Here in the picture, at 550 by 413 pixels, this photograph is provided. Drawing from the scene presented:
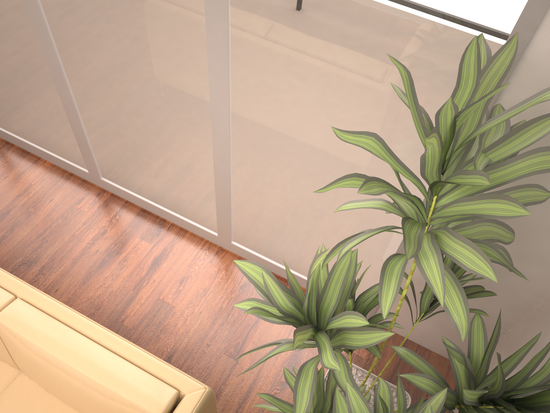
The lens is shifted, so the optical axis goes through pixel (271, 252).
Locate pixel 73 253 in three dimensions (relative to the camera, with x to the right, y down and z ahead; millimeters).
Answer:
(-1256, 6, 3013)

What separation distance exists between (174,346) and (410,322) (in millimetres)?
1353

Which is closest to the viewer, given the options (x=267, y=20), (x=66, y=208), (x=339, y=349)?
(x=267, y=20)

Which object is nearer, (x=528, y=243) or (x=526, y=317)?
(x=528, y=243)

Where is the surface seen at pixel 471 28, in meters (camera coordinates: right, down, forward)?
(0.58, -0.65, 1.37)

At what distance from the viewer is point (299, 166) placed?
216 cm

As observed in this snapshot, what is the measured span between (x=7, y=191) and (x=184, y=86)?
183 cm

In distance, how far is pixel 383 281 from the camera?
125 cm

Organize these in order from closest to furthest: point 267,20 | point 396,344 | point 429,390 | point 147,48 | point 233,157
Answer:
point 429,390
point 267,20
point 147,48
point 233,157
point 396,344

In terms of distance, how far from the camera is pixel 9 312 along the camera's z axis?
1891 millimetres

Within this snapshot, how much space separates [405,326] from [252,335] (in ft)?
2.93

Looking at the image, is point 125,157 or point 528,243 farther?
point 125,157

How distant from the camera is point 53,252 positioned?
3.01 meters

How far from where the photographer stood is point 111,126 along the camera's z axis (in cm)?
266

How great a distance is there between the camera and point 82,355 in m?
1.82

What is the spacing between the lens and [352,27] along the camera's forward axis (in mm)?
1541

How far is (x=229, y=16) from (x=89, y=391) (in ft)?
4.88

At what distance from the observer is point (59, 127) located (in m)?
2.95

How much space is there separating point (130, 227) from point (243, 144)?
126cm

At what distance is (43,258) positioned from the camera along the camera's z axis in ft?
9.77

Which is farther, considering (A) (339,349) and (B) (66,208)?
(B) (66,208)

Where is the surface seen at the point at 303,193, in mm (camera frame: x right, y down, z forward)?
(153, -286, 2288)

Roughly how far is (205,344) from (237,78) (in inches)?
59.1
